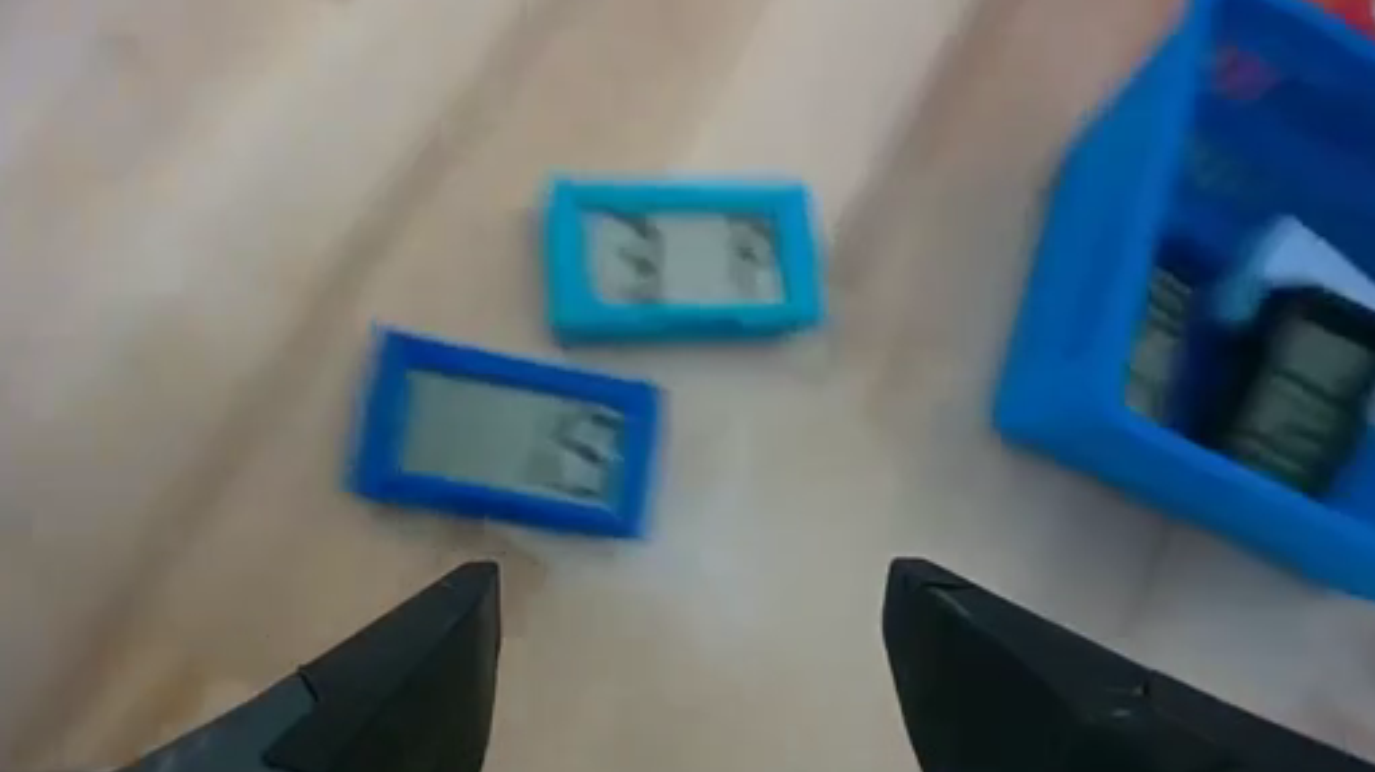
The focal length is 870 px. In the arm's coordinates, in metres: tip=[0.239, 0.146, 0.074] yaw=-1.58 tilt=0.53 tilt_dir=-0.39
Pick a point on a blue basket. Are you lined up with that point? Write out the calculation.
Blue basket: at (1274, 122)
Spot straight below the gripper: (581, 581)
Offset right in the image ≈ 0.171 m
Offset up in the image ≈ 0.115 m
Image right, in the arm's axes = (cos(yaw), sin(yaw)) = (cos(-1.58), sin(-1.58)) = (-0.009, -1.000)
Image up, in the arm's axes = (-sin(yaw), cos(yaw)) = (1.000, -0.009)
Move = offset right × image right + offset up × image up = 0.171 × (-0.009, -1.000) + 0.115 × (1.000, -0.009) = (0.113, -0.172) m
New position = tip + move = (0.239, 0.146) + (0.113, -0.172) = (0.352, -0.026) m
Length of the move = √(0.113² + (-0.172)²) = 0.206 m
Lined up (within 0.02 m)? 0.206 ≥ 0.02, so no
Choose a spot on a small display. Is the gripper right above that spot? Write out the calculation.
Small display: at (682, 256)
Spot straight below the gripper: (581, 581)
Offset right in the image ≈ 0.020 m
Offset up in the image ≈ 0.073 m
Image right, in the arm's axes = (cos(yaw), sin(yaw)) = (cos(-1.58), sin(-1.58)) = (-0.009, -1.000)
Image up, in the arm's axes = (-sin(yaw), cos(yaw)) = (1.000, -0.009)
Move = offset right × image right + offset up × image up = 0.020 × (-0.009, -1.000) + 0.073 × (1.000, -0.009) = (0.073, -0.021) m
New position = tip + move = (0.239, 0.146) + (0.073, -0.021) = (0.312, 0.125) m
Length of the move = √(0.073² + (-0.021)²) = 0.076 m
Lined up (within 0.02 m)? 0.076 ≥ 0.02, so no
